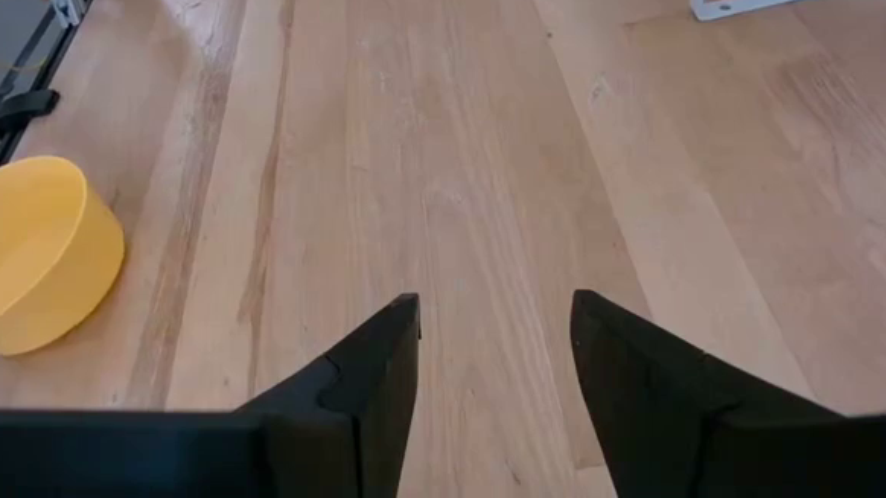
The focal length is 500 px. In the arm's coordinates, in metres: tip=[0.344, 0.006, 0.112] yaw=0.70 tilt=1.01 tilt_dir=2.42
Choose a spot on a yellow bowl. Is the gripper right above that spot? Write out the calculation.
Yellow bowl: pixel (37, 226)
Where the gripper would land: (537, 432)
Offset right in the image ≈ -0.302 m
Offset up in the image ≈ 0.135 m
Image right, in the arm's axes = (cos(yaw), sin(yaw)) = (cos(0.70), sin(0.70)) = (0.765, 0.644)
Image up, in the arm's axes = (-sin(yaw), cos(yaw)) = (-0.644, 0.765)
Move = offset right × image right + offset up × image up = -0.302 × (0.765, 0.644) + 0.135 × (-0.644, 0.765) = (-0.318, -0.091) m
Target = tip + move = (0.344, 0.006) + (-0.318, -0.091) = (0.026, -0.085) m
Length of the move = √((-0.318)² + (-0.091)²) = 0.331 m
Lined up (within 0.02 m)? 0.331 ≥ 0.02, so no
